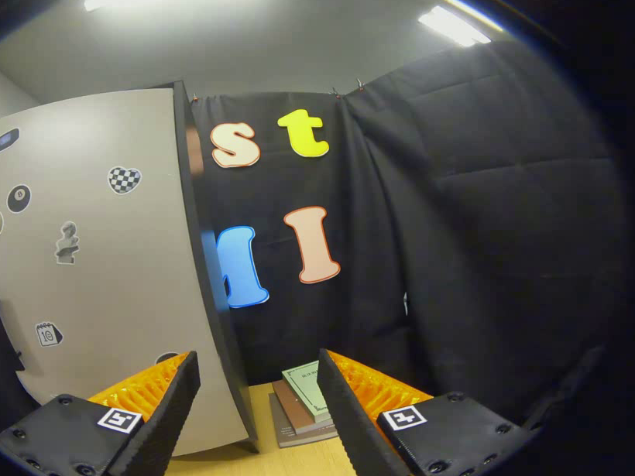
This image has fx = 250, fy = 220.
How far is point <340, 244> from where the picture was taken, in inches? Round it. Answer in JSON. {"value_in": 37}
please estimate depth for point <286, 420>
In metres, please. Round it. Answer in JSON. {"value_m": 0.49}
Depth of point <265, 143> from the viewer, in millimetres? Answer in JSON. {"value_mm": 895}
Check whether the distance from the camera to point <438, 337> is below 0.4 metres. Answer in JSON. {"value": false}
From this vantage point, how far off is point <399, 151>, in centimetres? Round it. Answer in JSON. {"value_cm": 88}
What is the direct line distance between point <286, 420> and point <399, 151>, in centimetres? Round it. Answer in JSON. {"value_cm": 108}
